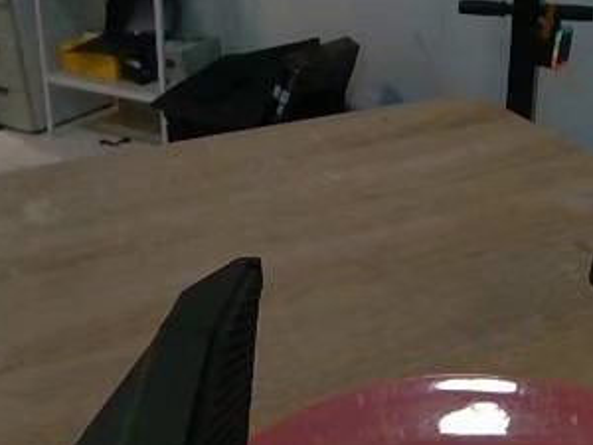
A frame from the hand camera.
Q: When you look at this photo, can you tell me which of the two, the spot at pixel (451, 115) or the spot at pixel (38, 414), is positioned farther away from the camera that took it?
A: spot at pixel (451, 115)
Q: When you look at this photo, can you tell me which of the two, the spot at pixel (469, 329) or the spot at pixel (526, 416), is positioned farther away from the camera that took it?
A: spot at pixel (469, 329)
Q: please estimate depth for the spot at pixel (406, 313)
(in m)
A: 0.365
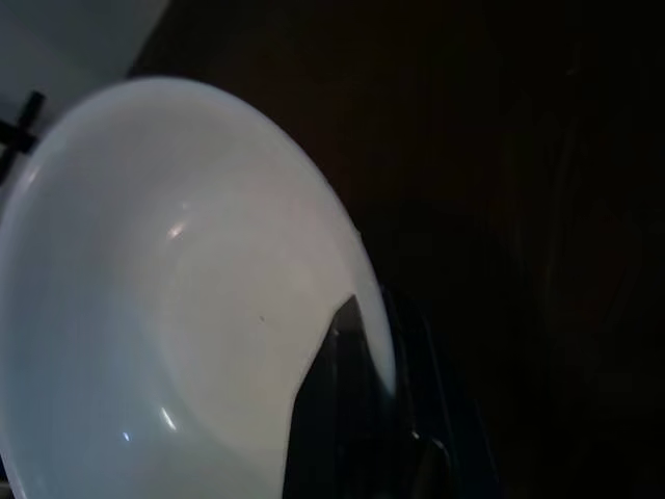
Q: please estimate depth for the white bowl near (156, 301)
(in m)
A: 0.150
